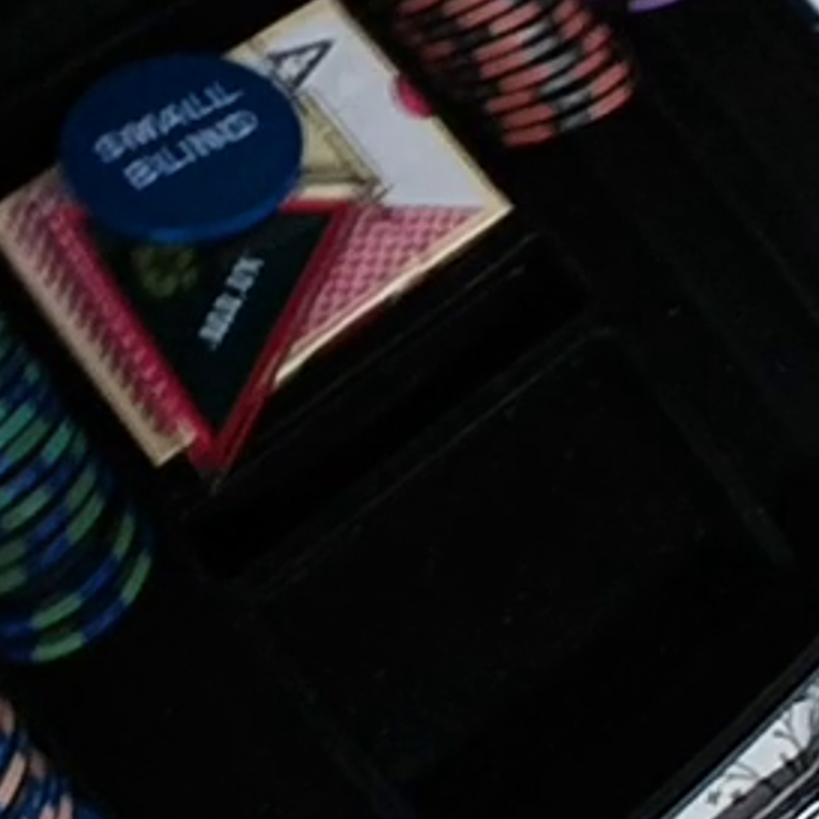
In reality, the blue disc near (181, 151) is 4.7 cm wide.
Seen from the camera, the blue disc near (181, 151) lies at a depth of 19.1 cm.
